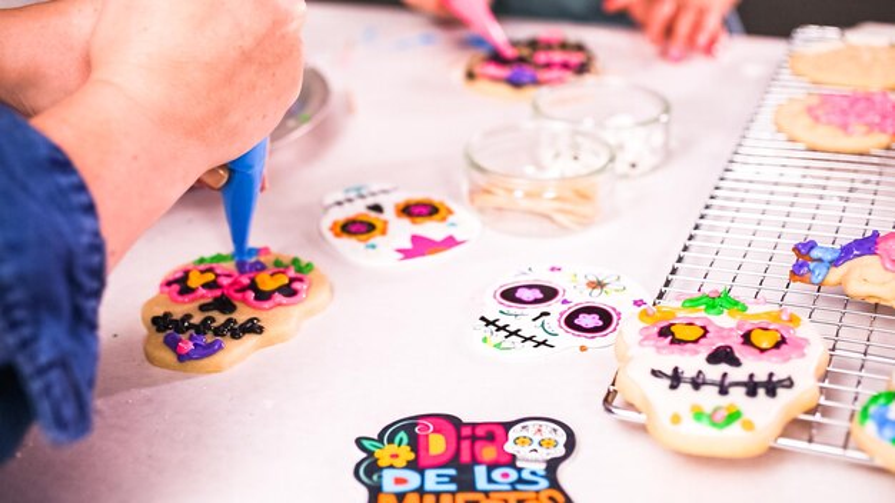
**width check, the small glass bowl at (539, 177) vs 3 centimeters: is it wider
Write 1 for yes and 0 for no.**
1

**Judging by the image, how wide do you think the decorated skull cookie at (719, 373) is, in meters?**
The estimated width of the decorated skull cookie at (719, 373) is 0.082 meters.

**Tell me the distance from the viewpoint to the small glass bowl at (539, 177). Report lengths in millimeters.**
Seen from the camera, the small glass bowl at (539, 177) lies at a depth of 829 millimeters.

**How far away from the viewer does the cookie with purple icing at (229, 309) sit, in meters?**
From the viewpoint of this photo, the cookie with purple icing at (229, 309) is 0.735 meters away.

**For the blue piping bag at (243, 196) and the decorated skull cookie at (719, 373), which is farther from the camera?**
Seen from the camera, of the blue piping bag at (243, 196) and the decorated skull cookie at (719, 373) the further one is the blue piping bag.

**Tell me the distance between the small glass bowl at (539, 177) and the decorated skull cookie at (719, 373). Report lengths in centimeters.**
The Euclidean distance from the small glass bowl at (539, 177) to the decorated skull cookie at (719, 373) measures 21.3 centimeters.

